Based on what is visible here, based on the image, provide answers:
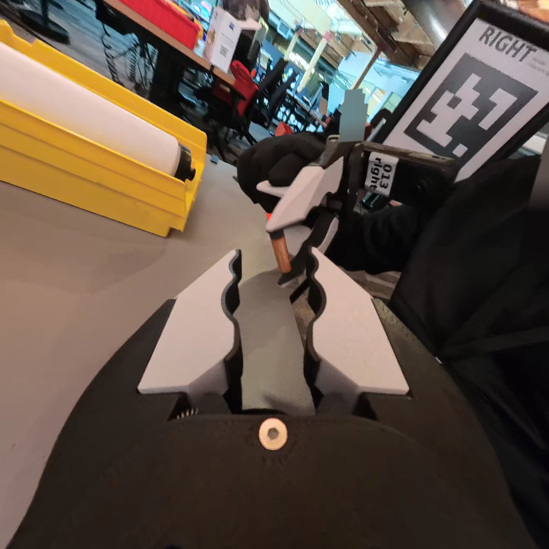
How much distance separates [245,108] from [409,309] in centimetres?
240.0

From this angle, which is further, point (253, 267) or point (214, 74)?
point (214, 74)

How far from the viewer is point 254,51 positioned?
7.358 ft

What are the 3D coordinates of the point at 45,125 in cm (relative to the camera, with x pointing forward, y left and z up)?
(22.7, 22.5, 14.6)

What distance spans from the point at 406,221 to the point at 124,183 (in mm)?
421

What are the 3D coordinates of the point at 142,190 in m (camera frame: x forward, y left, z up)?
(0.283, 0.162, 0.103)

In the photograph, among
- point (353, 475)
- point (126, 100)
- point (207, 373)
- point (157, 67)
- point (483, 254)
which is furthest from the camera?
point (157, 67)

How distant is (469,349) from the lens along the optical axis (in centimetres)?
24.4

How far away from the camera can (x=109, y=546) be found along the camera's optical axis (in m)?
0.04

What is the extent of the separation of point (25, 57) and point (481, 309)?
1.764 ft

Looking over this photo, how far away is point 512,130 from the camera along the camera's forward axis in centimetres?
44.0

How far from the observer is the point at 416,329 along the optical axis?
11.71 inches

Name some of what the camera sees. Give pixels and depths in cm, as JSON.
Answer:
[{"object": "white roll", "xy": [89, 119], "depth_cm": 25.6}, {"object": "grey table", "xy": [89, 267], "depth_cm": 25.8}]

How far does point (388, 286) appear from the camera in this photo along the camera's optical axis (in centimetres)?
248.4

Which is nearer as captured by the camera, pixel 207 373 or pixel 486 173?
pixel 207 373

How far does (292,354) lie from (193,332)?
0.27 metres

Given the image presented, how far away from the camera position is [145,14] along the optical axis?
1.12 m

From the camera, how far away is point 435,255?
0.32 metres
